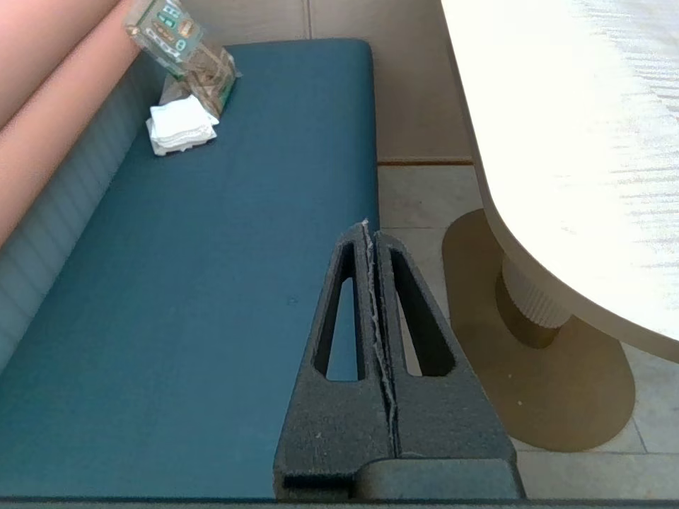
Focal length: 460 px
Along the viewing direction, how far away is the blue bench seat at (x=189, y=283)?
Approximately 75.9 cm
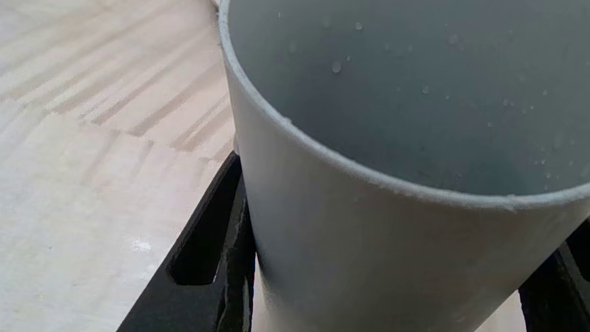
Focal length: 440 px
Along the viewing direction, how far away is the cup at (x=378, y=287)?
Approximately 6.9 cm
